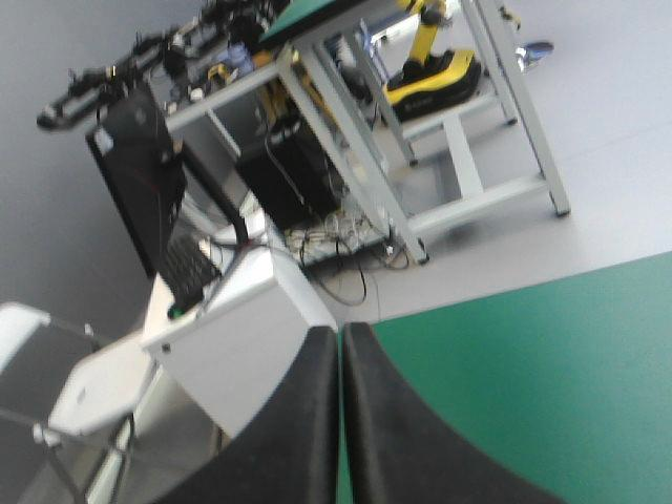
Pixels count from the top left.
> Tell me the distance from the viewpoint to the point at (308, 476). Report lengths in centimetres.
6.3
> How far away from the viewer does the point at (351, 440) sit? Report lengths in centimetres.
8.7
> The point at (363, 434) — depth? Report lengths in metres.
0.076
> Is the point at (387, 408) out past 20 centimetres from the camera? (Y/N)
N
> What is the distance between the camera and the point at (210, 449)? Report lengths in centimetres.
144.1
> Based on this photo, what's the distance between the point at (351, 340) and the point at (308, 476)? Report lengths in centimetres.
4.4
